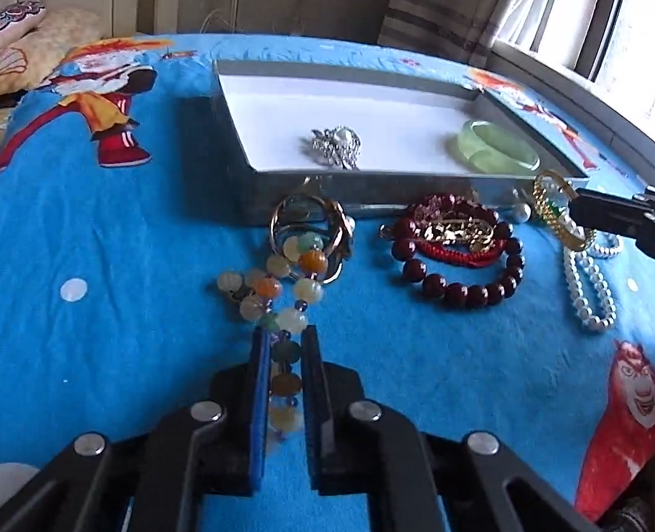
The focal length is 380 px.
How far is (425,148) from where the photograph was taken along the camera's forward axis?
0.924 feet

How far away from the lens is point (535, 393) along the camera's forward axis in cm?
15.0

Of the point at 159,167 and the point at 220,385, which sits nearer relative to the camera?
the point at 220,385

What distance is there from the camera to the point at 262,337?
0.112m

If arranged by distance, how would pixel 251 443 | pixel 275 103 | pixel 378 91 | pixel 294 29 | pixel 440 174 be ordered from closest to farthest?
pixel 251 443, pixel 440 174, pixel 275 103, pixel 378 91, pixel 294 29

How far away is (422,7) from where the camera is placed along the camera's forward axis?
83.2cm

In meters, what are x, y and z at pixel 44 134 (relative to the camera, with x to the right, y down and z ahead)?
(-0.201, -0.093, 0.204)

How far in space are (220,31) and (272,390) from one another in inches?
45.08

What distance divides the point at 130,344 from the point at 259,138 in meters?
0.162

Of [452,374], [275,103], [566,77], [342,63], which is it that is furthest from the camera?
[566,77]

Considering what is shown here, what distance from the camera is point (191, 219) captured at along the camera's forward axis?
0.583 ft

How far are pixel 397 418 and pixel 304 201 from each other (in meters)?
0.120

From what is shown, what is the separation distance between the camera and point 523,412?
0.465 feet

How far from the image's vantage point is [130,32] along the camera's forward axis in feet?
2.848

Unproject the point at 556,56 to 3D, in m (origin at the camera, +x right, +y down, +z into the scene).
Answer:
(0.692, -0.588, 0.839)

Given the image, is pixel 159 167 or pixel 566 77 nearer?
pixel 159 167

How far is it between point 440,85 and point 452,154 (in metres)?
0.117

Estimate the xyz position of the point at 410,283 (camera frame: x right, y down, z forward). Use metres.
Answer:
(0.040, 0.009, 0.180)

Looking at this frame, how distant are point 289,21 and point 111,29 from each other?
0.565 metres

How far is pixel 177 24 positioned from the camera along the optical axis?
92.2cm

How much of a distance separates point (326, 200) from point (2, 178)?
0.201m

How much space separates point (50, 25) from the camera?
61.5cm

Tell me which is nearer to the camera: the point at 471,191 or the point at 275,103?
the point at 471,191
